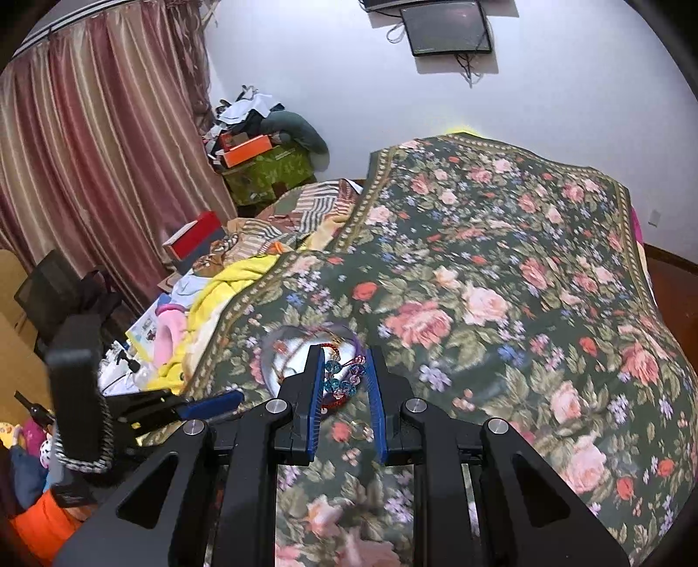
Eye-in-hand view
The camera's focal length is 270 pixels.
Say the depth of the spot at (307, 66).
The spot at (307, 66) sits about 121.5 cm away.
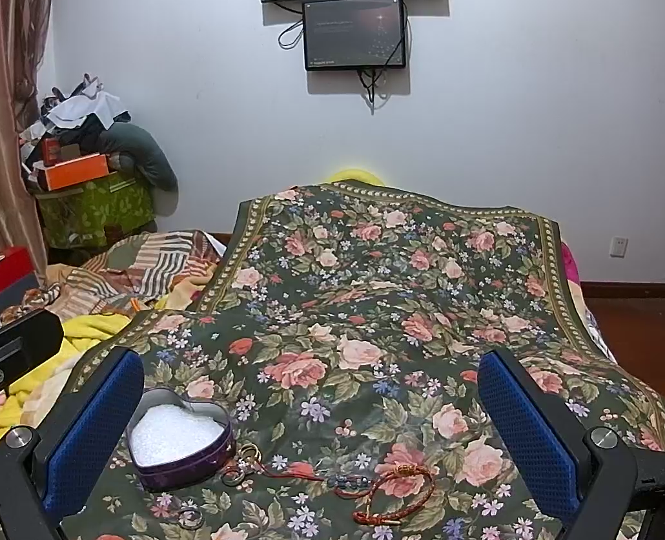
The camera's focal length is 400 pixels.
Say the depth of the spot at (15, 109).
The spot at (15, 109) sits about 147.1 cm away.
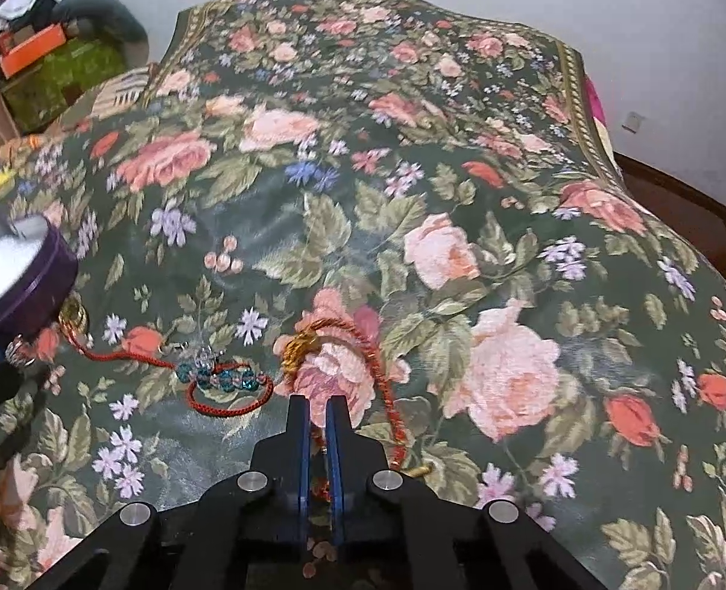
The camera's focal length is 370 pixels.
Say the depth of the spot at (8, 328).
The spot at (8, 328) sits about 12.3 cm away.
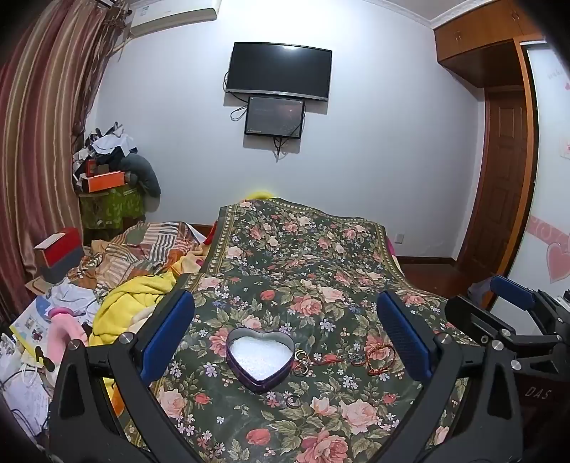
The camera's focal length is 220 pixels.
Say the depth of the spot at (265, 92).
The spot at (265, 92) sits about 130.9 cm away.
